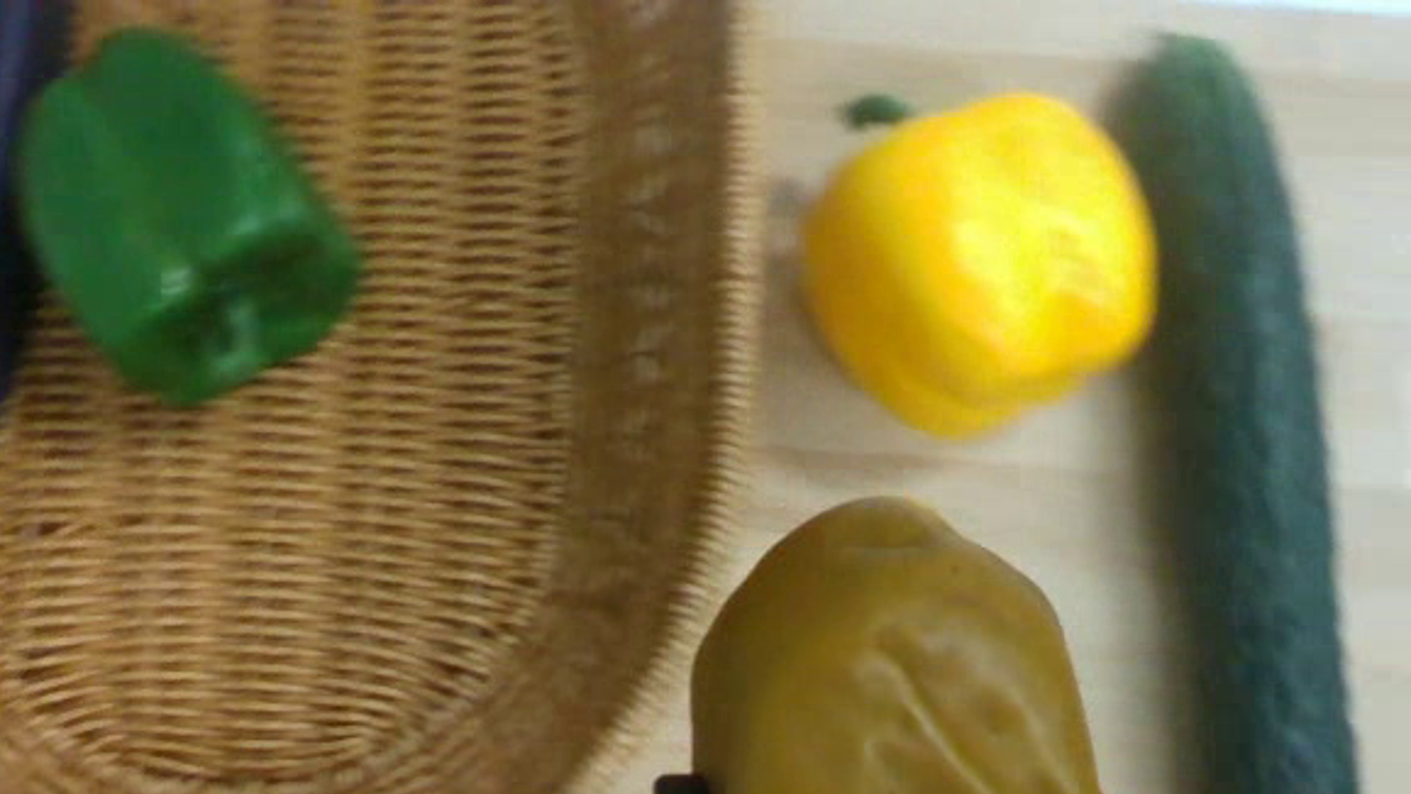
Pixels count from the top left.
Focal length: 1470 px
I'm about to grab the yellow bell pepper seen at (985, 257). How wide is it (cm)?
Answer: 8.2cm
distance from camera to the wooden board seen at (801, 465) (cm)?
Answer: 40.4cm
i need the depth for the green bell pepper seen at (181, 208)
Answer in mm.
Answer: 351mm
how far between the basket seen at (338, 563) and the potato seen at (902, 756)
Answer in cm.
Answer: 27.4cm
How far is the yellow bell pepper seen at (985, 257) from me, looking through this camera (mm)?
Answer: 343mm
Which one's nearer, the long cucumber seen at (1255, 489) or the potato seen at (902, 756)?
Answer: The potato
